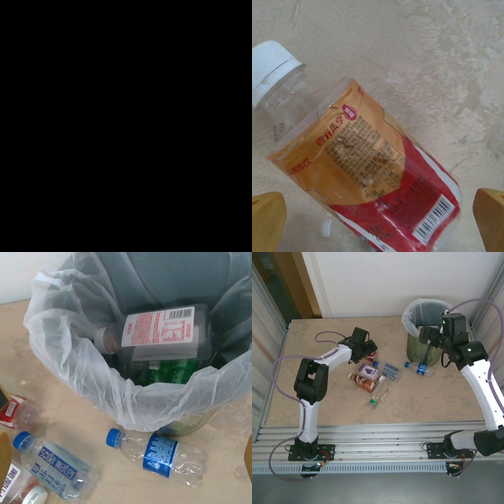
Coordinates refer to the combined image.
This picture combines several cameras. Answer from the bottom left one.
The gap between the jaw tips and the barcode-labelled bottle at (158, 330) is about 215 millimeters.
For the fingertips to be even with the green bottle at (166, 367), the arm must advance 211 millimeters.
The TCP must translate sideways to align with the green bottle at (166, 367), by 51 millimeters to the right.
